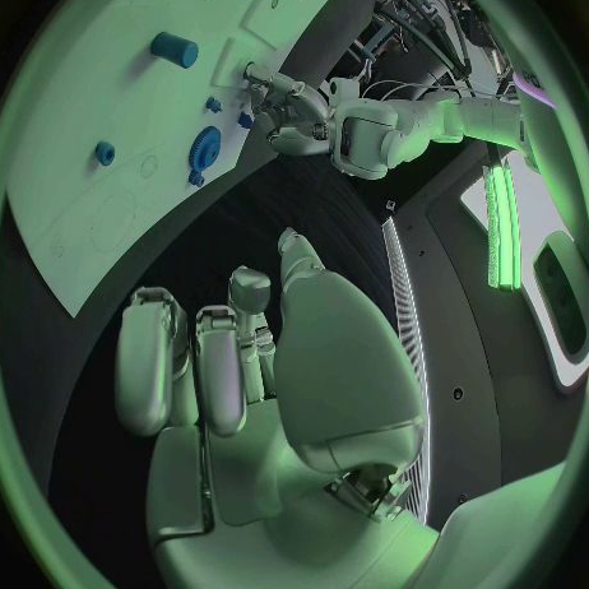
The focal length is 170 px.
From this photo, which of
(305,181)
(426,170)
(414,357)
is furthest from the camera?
(426,170)

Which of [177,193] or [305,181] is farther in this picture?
[305,181]

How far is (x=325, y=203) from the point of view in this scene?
167.8 centimetres

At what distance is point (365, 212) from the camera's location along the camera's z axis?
7.946 feet

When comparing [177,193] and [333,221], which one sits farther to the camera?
[333,221]

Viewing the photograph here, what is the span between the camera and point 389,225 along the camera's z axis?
2.569 meters

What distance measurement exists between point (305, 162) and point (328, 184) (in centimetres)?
35.3

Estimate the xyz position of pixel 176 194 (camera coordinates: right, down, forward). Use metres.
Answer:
(-0.189, -0.130, 0.221)

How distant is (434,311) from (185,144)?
6.175 feet

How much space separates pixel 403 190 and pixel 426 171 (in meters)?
0.479

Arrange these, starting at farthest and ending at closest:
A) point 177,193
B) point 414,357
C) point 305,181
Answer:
point 305,181, point 414,357, point 177,193

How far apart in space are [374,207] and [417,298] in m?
1.681

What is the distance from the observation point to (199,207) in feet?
1.129

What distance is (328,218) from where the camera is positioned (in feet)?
5.179

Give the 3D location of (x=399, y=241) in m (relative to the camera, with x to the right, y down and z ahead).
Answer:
(1.525, -0.617, 2.188)

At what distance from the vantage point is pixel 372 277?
172.5 centimetres

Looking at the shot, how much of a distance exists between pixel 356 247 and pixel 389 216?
155.8 cm

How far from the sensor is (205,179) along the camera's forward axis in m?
0.281

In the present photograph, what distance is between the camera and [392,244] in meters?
2.308

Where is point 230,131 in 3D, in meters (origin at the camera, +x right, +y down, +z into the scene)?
(-0.116, -0.237, 0.247)

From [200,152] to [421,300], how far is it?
1.952m

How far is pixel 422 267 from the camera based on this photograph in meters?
1.648

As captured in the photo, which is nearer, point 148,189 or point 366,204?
point 148,189
